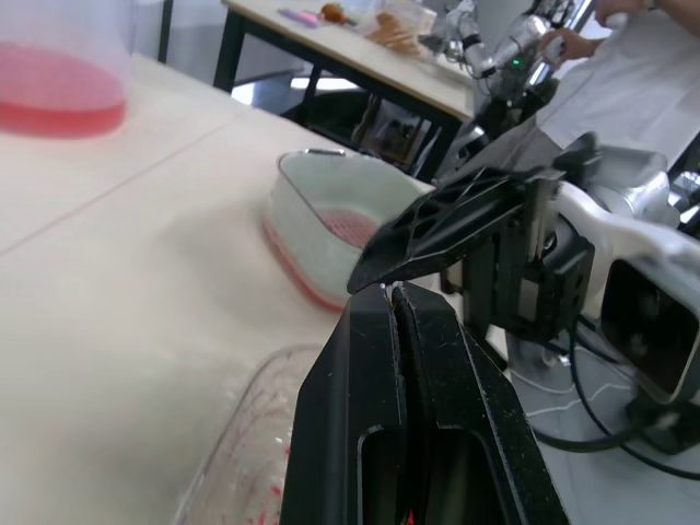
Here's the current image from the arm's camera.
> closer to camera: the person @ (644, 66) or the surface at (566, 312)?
surface at (566, 312)
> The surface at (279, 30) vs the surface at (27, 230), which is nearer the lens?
surface at (27, 230)
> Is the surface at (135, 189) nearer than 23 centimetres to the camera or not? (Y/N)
N
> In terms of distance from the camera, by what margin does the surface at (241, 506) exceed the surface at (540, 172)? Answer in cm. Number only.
5.4
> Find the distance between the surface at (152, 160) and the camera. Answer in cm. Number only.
42.4
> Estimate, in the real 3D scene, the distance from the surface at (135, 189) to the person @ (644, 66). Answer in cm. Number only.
101.2
